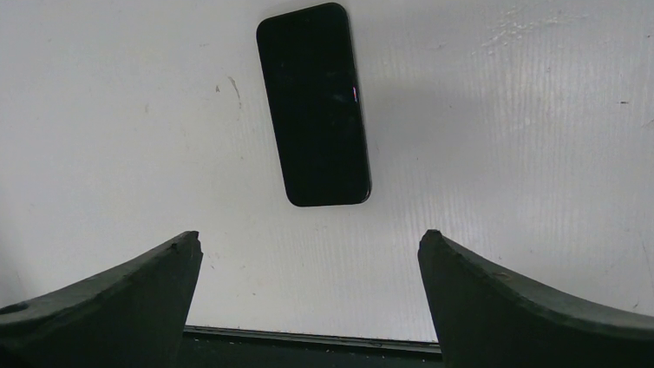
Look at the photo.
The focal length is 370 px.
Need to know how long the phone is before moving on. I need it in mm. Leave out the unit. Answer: 149
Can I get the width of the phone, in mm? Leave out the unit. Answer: 72
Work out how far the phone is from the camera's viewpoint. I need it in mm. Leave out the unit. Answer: 276
